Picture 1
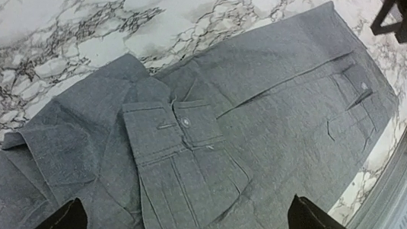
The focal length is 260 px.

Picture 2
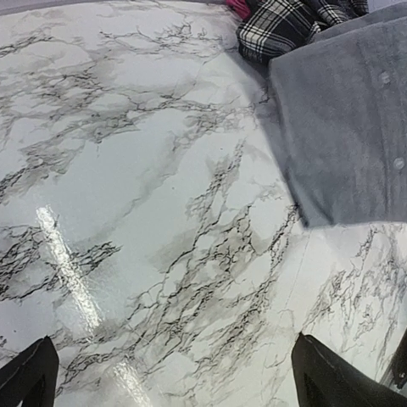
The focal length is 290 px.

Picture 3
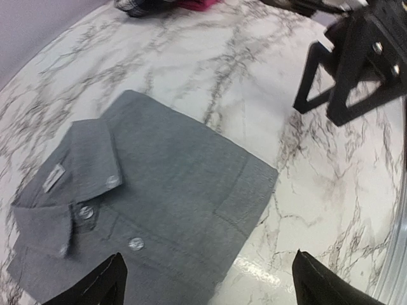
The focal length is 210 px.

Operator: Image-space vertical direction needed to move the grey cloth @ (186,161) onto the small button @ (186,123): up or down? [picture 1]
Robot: up
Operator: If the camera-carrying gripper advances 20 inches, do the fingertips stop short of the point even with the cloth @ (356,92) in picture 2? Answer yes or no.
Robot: no
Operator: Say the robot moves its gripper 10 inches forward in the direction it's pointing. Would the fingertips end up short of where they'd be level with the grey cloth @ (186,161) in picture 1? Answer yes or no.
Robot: no
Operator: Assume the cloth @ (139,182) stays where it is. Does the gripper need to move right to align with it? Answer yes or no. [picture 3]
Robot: no
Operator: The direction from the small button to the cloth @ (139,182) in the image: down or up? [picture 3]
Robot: up
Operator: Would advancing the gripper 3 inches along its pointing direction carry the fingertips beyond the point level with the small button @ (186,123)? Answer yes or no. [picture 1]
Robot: no
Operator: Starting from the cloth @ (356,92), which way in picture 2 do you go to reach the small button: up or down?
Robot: down
